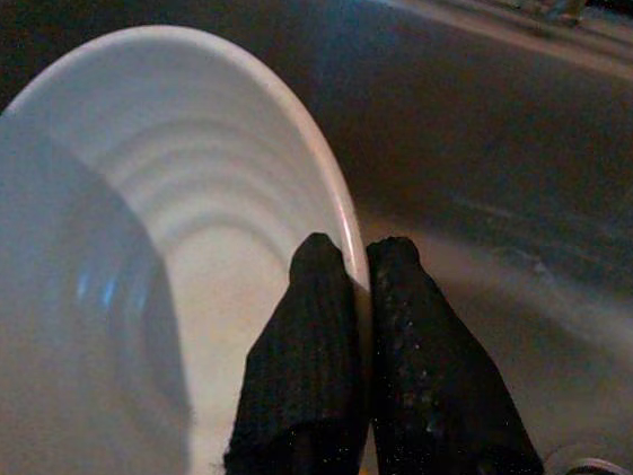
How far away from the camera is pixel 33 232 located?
159mm

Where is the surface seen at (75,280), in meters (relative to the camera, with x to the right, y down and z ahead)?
(-0.086, 0.015, 0.163)

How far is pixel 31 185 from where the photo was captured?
15.4 centimetres

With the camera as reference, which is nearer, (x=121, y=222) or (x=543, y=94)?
(x=121, y=222)

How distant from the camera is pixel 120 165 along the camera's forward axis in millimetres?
152

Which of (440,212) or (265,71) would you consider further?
(440,212)

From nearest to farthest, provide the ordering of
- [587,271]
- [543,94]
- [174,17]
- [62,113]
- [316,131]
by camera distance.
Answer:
1. [316,131]
2. [62,113]
3. [174,17]
4. [543,94]
5. [587,271]

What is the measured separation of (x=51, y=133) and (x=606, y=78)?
10.87 inches

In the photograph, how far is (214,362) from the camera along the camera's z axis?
0.145 metres

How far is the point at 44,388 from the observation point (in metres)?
0.156

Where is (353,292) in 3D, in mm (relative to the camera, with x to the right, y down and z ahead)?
(6, 9, 78)

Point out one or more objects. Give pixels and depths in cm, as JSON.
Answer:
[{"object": "white bowl", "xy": [131, 239], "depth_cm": 16.0}]

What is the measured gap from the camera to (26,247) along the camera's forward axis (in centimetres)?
15.9

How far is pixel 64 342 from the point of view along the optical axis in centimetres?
16.0

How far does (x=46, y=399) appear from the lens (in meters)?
0.155

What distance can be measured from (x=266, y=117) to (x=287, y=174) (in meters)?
0.016

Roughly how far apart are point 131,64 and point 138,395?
0.105 meters

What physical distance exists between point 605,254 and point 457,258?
0.331ft
